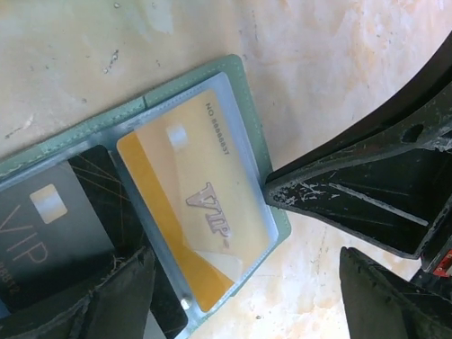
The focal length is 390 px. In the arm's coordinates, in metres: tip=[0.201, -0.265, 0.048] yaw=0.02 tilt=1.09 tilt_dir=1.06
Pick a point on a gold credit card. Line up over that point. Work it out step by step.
Gold credit card: pixel (181, 157)
Going straight down, the gripper lands at: (197, 251)
Gap right in the picture ≈ -0.011 m
Gap up in the picture ≈ 0.039 m
Picture right, in the arm's axes = (cos(yaw), sin(yaw)) = (cos(0.02), sin(0.02)) = (1.000, 0.020)
Picture up, in the arm's axes = (-sin(yaw), cos(yaw)) = (-0.020, 1.000)
Move = gap right · picture right + gap up · picture up = -0.011 · (1.000, 0.020) + 0.039 · (-0.020, 1.000) = (-0.012, 0.039) m
Target = tip + move = (0.201, -0.265) + (-0.012, 0.039) = (0.189, -0.226) m
Length of the move = √((-0.012)² + 0.039²) = 0.041 m
Already lined up (within 0.02 m)? 0.041 ≥ 0.02, so no
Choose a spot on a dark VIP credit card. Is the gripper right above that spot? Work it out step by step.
Dark VIP credit card: pixel (36, 236)
Going straight down, the gripper lands at: (197, 251)
Gap right in the picture ≈ -0.066 m
Gap up in the picture ≈ 0.009 m
Picture right, in the arm's axes = (cos(yaw), sin(yaw)) = (cos(0.02), sin(0.02)) = (1.000, 0.020)
Picture up, in the arm's axes = (-sin(yaw), cos(yaw)) = (-0.020, 1.000)
Move = gap right · picture right + gap up · picture up = -0.066 · (1.000, 0.020) + 0.009 · (-0.020, 1.000) = (-0.066, 0.008) m
Target = tip + move = (0.201, -0.265) + (-0.066, 0.008) = (0.135, -0.257) m
Length of the move = √((-0.066)² + 0.008²) = 0.066 m
Lined up (within 0.02 m)? 0.066 ≥ 0.02, so no
